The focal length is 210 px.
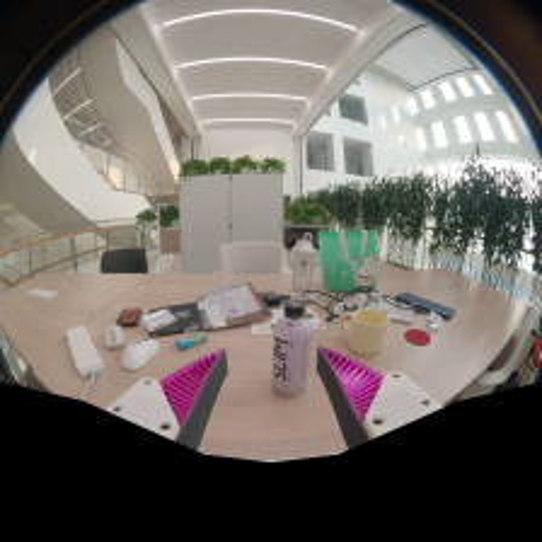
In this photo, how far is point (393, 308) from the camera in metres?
0.66

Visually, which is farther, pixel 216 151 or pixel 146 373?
pixel 216 151

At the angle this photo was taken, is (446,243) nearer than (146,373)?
No

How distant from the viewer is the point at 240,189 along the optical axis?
2994 mm

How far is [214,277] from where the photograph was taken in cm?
109.4

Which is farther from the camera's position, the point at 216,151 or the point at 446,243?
the point at 216,151

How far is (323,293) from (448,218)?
102.15 inches

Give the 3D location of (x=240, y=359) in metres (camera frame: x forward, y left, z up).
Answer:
(0.428, 0.069, -0.194)

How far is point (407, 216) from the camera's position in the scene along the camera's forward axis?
2748 mm

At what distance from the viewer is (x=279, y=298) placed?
752mm

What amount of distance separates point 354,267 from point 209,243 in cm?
265.8

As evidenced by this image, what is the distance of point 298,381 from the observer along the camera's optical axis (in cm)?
30.8

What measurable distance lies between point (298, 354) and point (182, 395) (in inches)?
9.20

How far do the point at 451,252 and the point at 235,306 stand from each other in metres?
2.99

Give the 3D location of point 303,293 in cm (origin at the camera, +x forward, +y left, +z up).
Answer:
(82.1, -12.3, -9.5)

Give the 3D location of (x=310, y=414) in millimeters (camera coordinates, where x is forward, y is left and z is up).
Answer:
(272, -61, -229)

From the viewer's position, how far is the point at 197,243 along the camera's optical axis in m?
3.09

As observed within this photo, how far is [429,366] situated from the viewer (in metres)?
0.34

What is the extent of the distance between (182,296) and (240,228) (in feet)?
8.08

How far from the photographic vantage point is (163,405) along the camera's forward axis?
69 mm

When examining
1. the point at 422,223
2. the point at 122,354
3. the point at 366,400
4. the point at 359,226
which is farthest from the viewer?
the point at 359,226

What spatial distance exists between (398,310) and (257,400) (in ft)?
1.88

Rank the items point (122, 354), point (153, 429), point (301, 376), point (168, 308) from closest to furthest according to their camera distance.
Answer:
1. point (153, 429)
2. point (301, 376)
3. point (122, 354)
4. point (168, 308)
